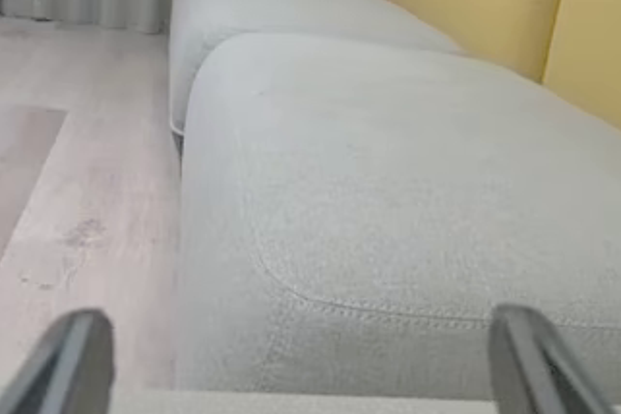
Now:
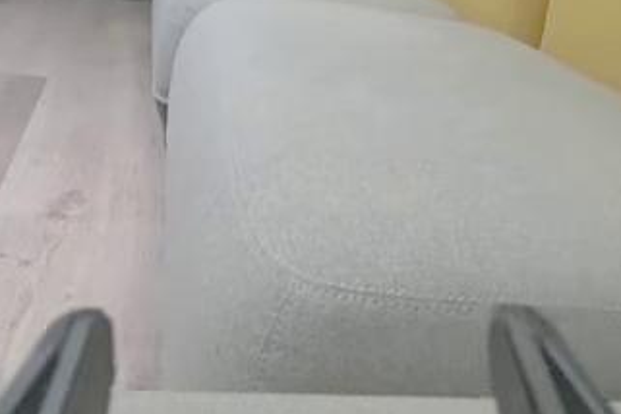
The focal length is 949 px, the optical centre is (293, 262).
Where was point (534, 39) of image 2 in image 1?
[536, 74]
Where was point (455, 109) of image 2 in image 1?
[452, 141]
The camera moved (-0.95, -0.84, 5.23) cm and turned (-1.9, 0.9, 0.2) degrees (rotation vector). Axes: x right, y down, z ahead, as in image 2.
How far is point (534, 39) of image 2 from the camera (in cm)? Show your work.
Match in image 1: (536, 74)
Lens distortion: small
With the camera's turn undone = (536, 74) rotated by (1.9, -0.9, -0.2) degrees = (521, 41)
Disparity in x = 521 - 534 = -13 px
Pixels from centre = 521 - 293 = 228 px
Depth = (focal length × move right - pixels from centre × move ahead) / disparity = (949 × (-0.95) - 228 × 5.23) / (-13) = (-901.55 - 1192.44) / (-13) = -2093.99 / (-13) = 161.1 cm
